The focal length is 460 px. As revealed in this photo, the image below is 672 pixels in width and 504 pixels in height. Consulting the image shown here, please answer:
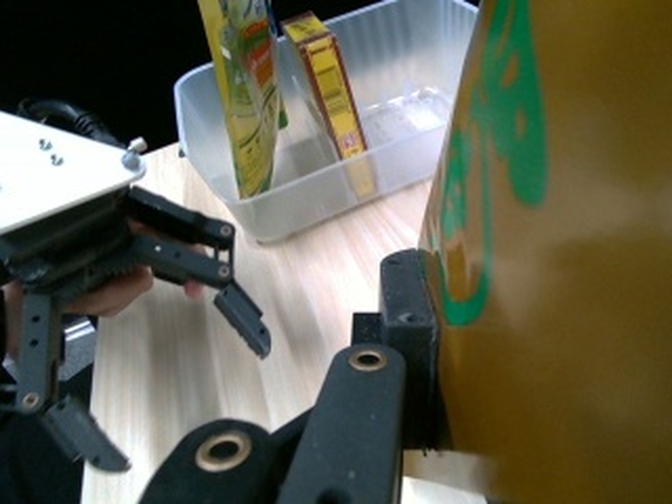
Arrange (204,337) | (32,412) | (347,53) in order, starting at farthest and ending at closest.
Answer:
(347,53) → (204,337) → (32,412)

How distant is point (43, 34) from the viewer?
84.5cm

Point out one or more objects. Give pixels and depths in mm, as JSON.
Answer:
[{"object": "small yellow box", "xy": [334, 95], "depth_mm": 297}, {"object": "bin", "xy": [393, 148], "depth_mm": 318}]

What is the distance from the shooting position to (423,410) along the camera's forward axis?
0.273ft

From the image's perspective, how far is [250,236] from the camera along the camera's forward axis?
36.7cm

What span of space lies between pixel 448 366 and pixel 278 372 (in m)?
0.210

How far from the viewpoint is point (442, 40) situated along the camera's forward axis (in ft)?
1.317

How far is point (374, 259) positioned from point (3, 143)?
20.8 cm

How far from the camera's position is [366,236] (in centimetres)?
33.2

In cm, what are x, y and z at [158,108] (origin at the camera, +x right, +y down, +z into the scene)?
(-36.3, -29.7, 97.3)

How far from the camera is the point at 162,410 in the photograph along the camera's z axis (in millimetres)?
278

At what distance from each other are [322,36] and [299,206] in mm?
113

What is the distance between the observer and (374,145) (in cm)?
40.8

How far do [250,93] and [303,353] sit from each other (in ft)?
0.531

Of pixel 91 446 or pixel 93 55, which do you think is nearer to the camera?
pixel 91 446

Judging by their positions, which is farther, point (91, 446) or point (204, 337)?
point (204, 337)

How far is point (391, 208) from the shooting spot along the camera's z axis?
34.5 cm

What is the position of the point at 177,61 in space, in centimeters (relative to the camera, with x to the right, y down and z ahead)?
(-31.1, -37.6, 92.8)
